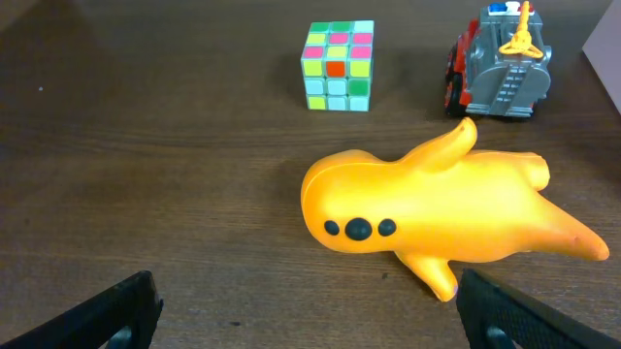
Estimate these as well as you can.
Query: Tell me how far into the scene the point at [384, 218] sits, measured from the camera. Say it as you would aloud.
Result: Sixteen centimetres
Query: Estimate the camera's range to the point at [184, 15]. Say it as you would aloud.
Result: Forty-five centimetres
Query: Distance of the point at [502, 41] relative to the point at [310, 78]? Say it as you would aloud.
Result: Fourteen centimetres
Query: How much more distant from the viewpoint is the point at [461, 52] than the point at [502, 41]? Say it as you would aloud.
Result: Five centimetres
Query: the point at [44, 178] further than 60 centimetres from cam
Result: No
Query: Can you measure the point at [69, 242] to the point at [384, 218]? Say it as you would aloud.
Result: Twenty-five centimetres
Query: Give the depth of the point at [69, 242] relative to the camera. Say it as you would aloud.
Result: Twenty-five centimetres
